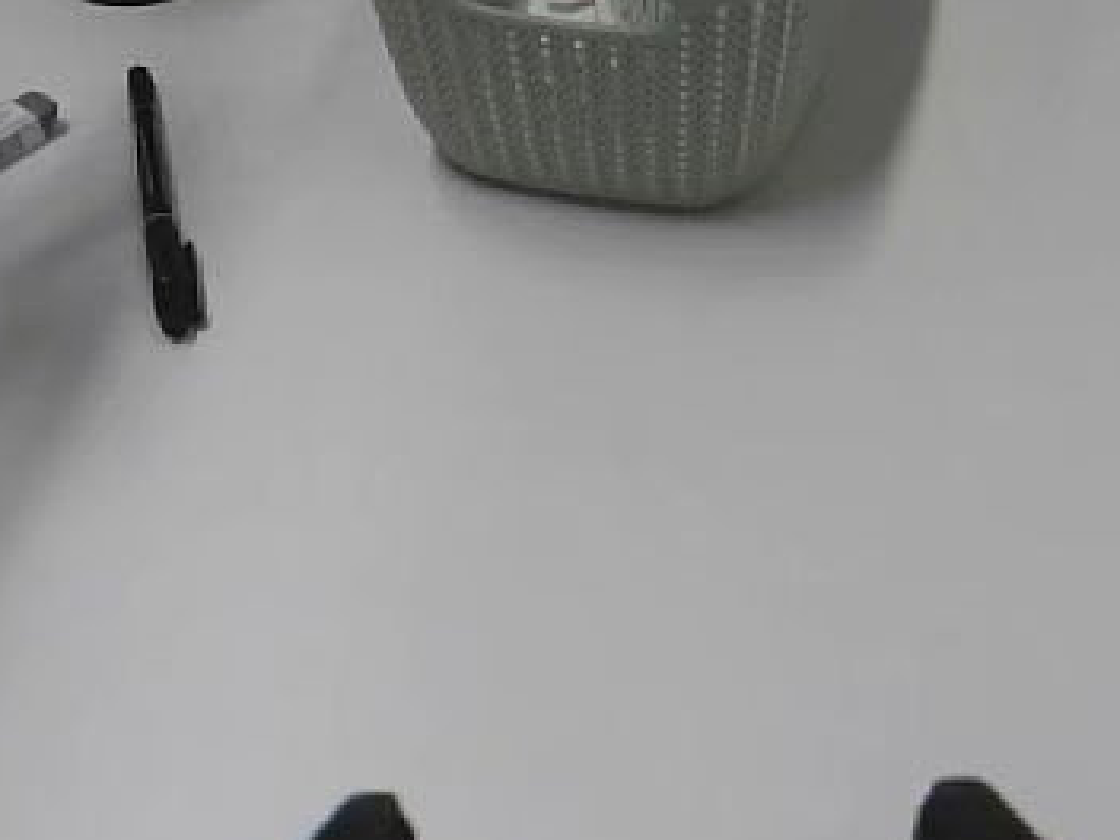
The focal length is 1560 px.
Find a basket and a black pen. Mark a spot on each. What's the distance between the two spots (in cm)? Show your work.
Basket: at (599, 30), depth ≈ 45.6 cm
Black pen: at (176, 268), depth ≈ 48.7 cm
Offset across the image ≈ 14.7 cm
Depth offset = 48.7 − 45.6 = 3.1 cm
Distance = √(offset across the image² + depth offset²) = √(14.7² + 3.1²) = 15.0 cm
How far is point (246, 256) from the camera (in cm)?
50.2
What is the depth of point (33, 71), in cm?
56.3
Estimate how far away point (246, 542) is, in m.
0.43
